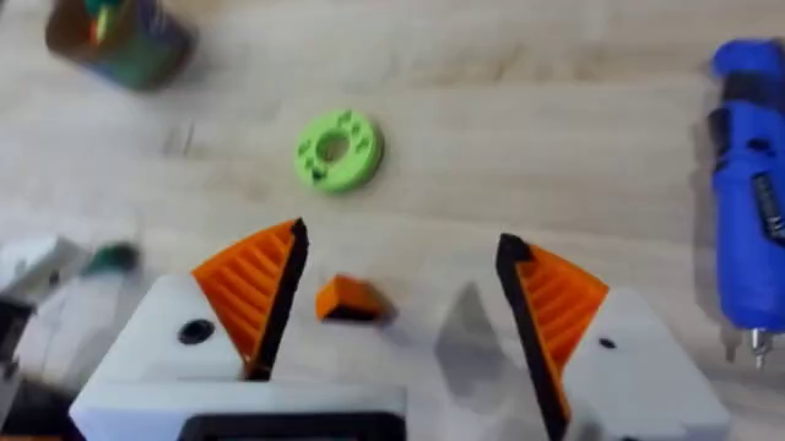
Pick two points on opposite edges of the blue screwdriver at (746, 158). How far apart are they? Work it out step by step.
Real size ≈ 20.0 cm
Opposite edges: (746, 39), (746, 330)
Size in the image = 330 - 39 = 291 px
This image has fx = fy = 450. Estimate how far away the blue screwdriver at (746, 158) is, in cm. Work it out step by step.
Distance from the camera = focal length · real size / size in the image = 450 · 20.0 / 291 = 30.9 cm
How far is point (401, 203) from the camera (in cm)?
41.0
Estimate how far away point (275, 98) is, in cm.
50.8
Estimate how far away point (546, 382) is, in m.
0.152
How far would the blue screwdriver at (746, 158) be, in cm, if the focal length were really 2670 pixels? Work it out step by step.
Distance from the camera = focal length · real size / size in the image = 2670 · 20.0 / 291 = 183.5 cm
